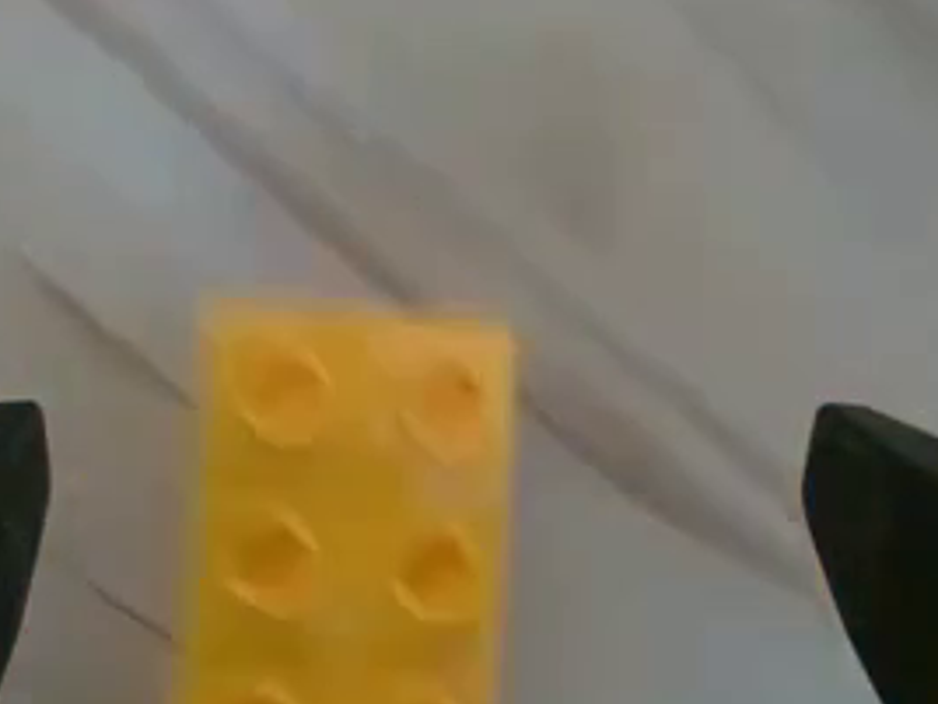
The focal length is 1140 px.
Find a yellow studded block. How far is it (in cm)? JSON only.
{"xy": [348, 576], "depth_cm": 10.8}
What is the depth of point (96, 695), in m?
0.12
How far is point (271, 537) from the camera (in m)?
0.11
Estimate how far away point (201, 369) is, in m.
0.13
